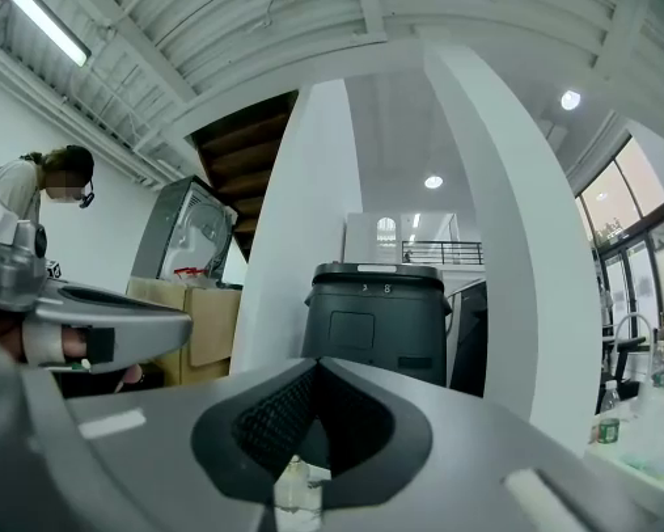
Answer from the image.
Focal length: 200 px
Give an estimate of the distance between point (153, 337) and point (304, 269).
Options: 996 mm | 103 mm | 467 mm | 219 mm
996 mm
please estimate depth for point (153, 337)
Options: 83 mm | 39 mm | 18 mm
83 mm
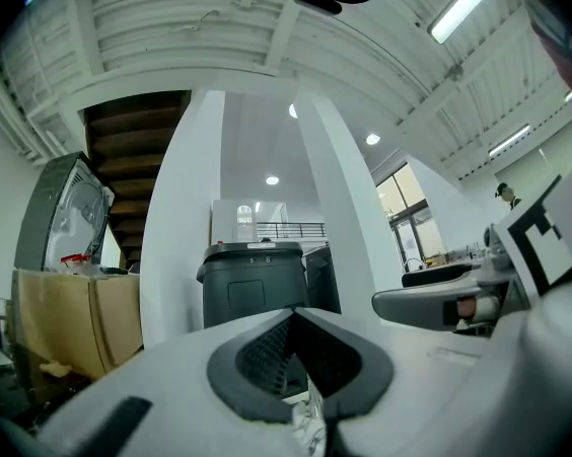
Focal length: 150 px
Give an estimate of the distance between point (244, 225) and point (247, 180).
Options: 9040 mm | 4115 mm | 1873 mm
4115 mm
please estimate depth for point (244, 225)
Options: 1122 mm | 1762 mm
1762 mm
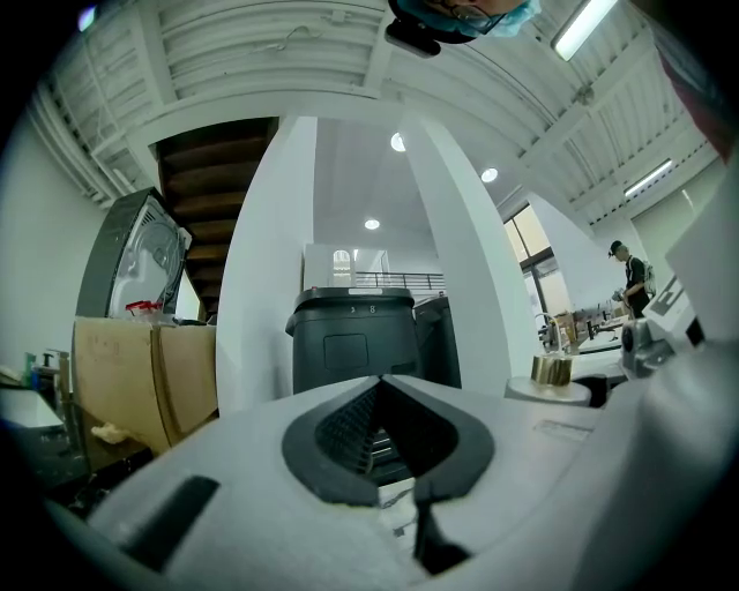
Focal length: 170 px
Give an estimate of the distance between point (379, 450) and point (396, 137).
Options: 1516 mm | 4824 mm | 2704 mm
4824 mm
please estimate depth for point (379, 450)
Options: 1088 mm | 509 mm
509 mm
